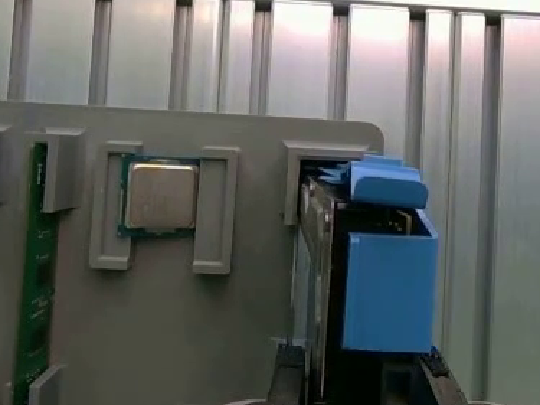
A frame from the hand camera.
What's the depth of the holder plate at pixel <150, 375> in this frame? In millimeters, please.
265 mm.
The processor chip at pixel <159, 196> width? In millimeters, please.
I'd estimate 32 mm.
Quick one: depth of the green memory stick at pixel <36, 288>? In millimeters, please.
Estimated at 248 mm.
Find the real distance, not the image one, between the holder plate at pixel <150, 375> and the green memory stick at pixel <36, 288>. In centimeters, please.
I get 6.6 cm.
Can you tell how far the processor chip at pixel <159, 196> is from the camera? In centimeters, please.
About 25.9 cm from the camera.
